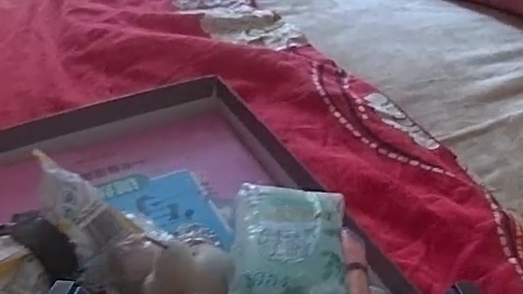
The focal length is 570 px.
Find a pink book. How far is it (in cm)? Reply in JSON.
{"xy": [182, 159], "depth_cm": 42.5}
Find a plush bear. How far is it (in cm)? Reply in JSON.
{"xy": [177, 292], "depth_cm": 25.3}
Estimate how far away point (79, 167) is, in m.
0.415
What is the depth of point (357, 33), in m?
0.627
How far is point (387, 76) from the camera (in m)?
0.538
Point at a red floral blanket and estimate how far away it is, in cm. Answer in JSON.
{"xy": [118, 35], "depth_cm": 57.3}
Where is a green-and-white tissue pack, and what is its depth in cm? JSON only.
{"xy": [288, 251], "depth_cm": 23.5}
